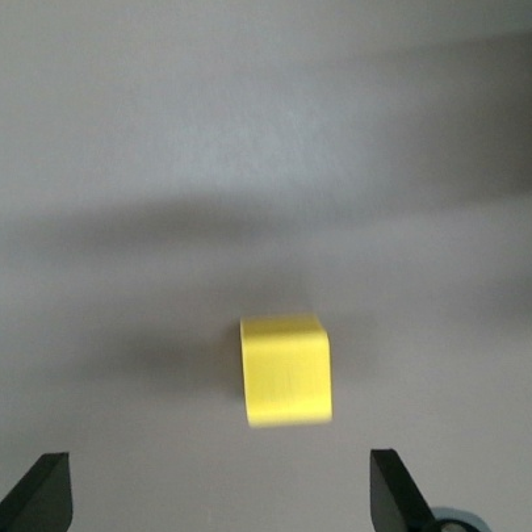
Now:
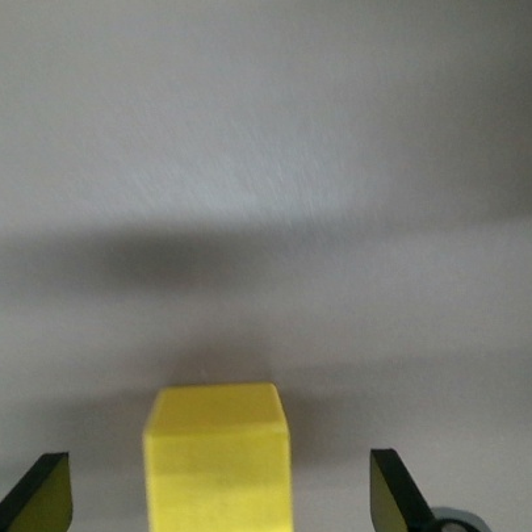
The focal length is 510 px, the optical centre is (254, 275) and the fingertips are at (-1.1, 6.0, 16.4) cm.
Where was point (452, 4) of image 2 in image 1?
[422, 61]
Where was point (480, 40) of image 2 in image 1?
[443, 84]
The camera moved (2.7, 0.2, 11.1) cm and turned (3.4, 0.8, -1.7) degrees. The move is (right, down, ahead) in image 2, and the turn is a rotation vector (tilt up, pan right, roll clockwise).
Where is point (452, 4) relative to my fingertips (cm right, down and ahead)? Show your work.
Same point in image 1: (422, 61)
Lens distortion: small
With the camera's turn undone = (422, 61) rotated by (-3.4, -0.8, 1.7) degrees = (416, 101)
Disparity in y = 101 - 4 = 97 px
Pixels from centre = 101 - 275 = -174 px
Depth = (focal length · move down - pixels from centre · move ahead) / disparity = (510 · 0.2 - (-174) · 11.1) / 97 = (102 - (-1931.4)) / 97 = 2033.4 / 97 = 21.0 cm
Right of the camera = (x - centre x) · depth / focal length = (452 - 254) · 21.0 / 510 = 8.2 cm
Down from the camera = (y - centre y) · depth / focal length = (4 - 275) · 21.0 / 510 = -11.2 cm
Offset = (right, down, depth) - fingertips = (8.2, -11.2, 21.0) - (-1.1, 6.0, 16.4) = (9.3, -17.2, 4.6) cm
Between the fingers? no
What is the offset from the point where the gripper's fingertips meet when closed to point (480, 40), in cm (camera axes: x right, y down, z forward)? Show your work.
Same point in image 1: (443, 84)
Lens distortion: small
With the camera's turn undone = (443, 84) rotated by (-3.4, -0.8, 1.7) degrees = (436, 124)
Disparity in y = 124 - 40 = 84 px
Pixels from centre = 124 - 275 = -151 px
Depth = (focal length · move down - pixels from centre · move ahead) / disparity = (510 · 0.2 - (-151) · 11.1) / 84 = (102 - (-1676.1)) / 84 = 1778.1 / 84 = 21.2 cm
Right of the camera ≈ 9.5 cm
Down from the camera ≈ -9.9 cm
Offset = (right, down, depth) - fingertips = (9.5, -9.9, 21.2) - (-1.1, 6.0, 16.4) = (10.6, -15.9, 4.8) cm
Between the fingers? no
